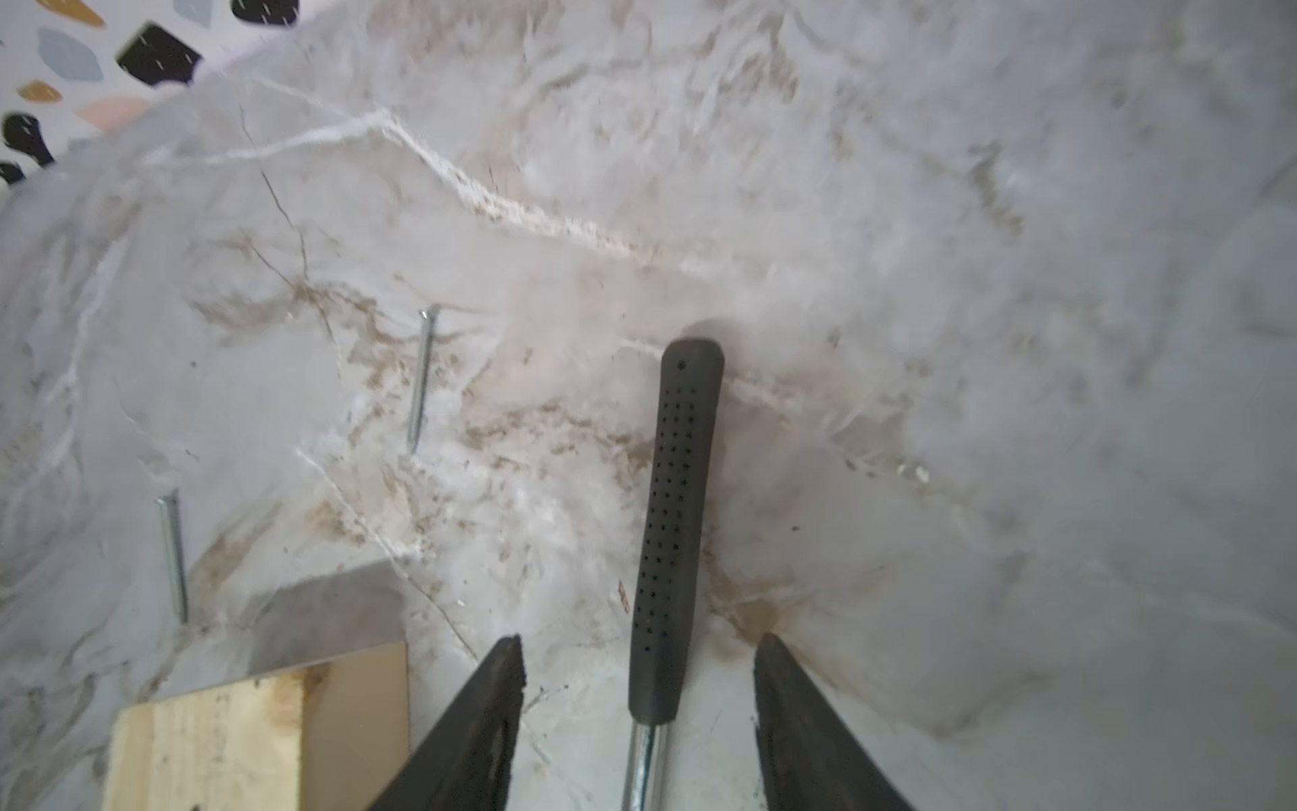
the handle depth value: 14 centimeters
